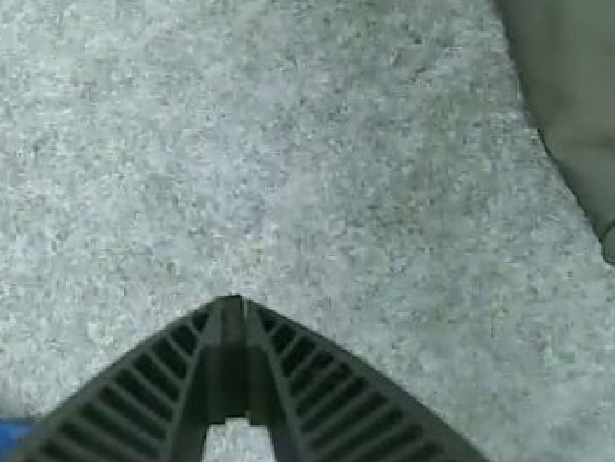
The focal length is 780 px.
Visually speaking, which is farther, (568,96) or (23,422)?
(23,422)

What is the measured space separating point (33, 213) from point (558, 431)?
0.213m

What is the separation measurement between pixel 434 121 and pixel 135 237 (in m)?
0.123

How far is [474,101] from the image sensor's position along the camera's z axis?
0.291m

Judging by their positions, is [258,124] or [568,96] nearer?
[568,96]

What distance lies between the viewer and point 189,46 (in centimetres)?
30.3

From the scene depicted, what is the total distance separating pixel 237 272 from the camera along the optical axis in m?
0.298

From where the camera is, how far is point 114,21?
30.7 cm

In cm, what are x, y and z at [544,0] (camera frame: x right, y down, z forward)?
(8.3, -8.0, 27.3)

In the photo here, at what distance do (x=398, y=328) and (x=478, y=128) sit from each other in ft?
0.261

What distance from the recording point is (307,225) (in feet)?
0.973

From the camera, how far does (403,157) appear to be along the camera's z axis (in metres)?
0.293

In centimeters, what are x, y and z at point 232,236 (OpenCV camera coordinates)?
(-2.9, 0.2, 29.9)

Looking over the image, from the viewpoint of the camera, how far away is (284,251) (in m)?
0.297

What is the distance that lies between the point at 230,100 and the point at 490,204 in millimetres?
106

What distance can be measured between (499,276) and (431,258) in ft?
0.082

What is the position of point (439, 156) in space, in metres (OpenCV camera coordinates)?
(0.049, -0.028, 0.292)

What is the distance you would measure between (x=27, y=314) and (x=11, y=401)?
0.111 ft

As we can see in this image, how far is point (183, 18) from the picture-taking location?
0.997ft

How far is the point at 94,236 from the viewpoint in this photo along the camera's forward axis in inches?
12.02
